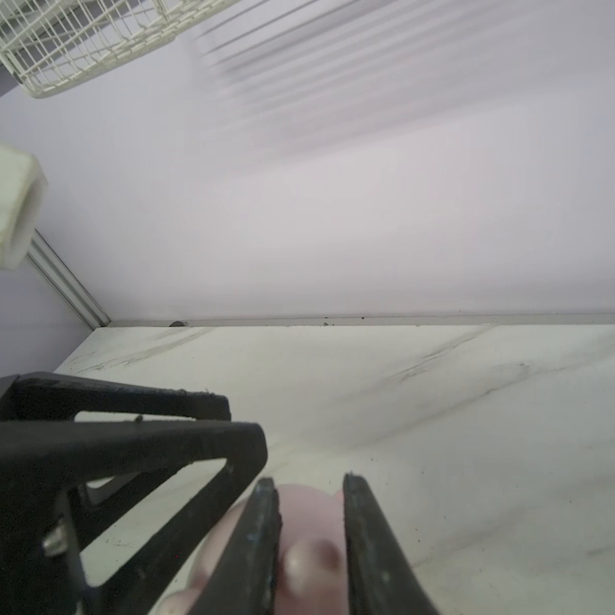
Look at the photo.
Depth of the cap at (x=312, y=533) from the viewer (m)? No need to be exact. -> 0.09
